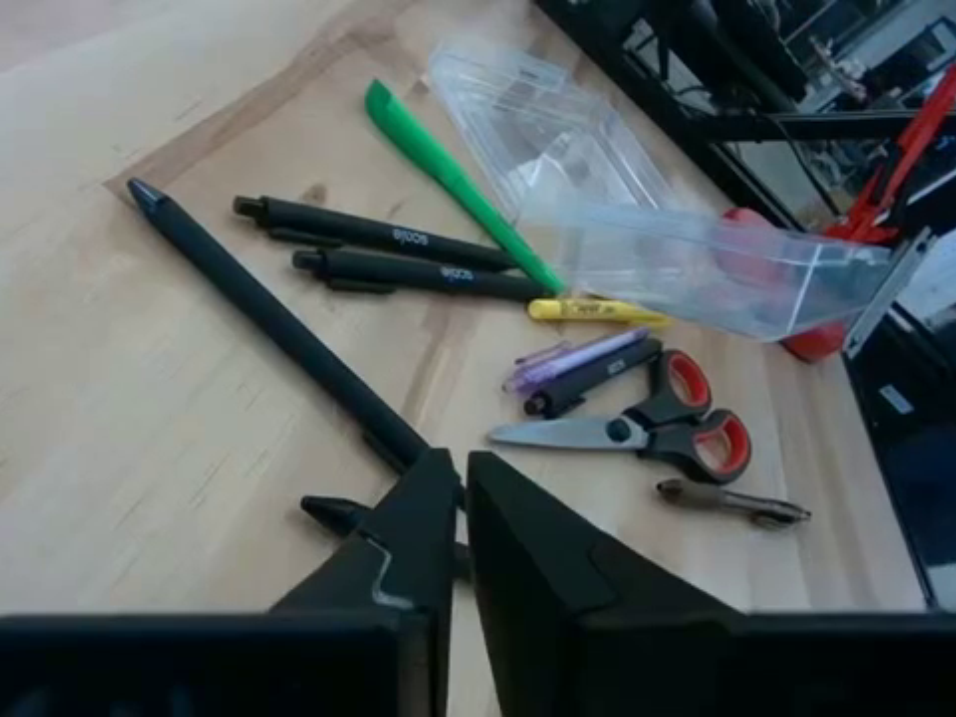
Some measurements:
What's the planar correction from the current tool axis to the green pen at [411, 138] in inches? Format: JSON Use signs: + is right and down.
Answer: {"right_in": -0.3, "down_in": -2.1}
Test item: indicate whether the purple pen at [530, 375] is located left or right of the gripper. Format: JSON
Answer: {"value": "right"}
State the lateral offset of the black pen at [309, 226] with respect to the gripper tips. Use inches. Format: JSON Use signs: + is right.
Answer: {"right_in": -1.7}
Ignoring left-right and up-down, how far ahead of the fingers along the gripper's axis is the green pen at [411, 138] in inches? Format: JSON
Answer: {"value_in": 9.1}
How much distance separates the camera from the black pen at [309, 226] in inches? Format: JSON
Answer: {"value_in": 9.2}
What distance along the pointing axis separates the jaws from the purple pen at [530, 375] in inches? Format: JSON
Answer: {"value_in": 6.0}
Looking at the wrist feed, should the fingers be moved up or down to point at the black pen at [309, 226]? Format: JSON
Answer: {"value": "up"}
